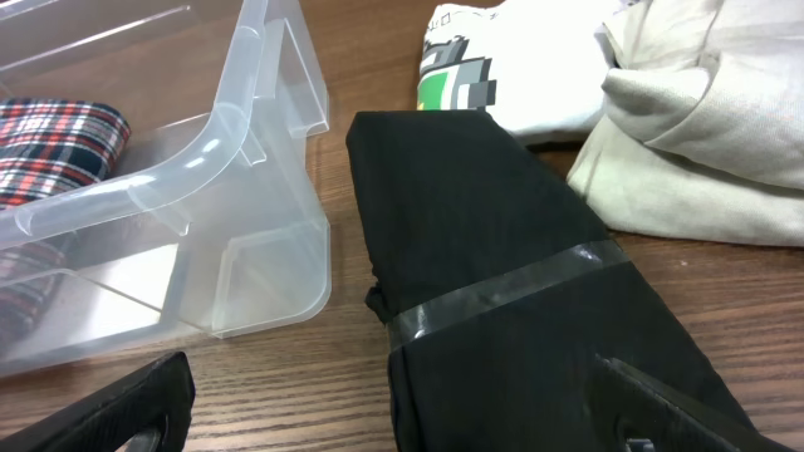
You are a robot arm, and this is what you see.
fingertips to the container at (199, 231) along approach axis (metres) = 0.092
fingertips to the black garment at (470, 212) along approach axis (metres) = 0.096
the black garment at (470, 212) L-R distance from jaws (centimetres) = 3.1 to the right
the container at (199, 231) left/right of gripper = left
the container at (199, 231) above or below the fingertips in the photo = above
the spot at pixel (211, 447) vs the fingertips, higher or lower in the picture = lower
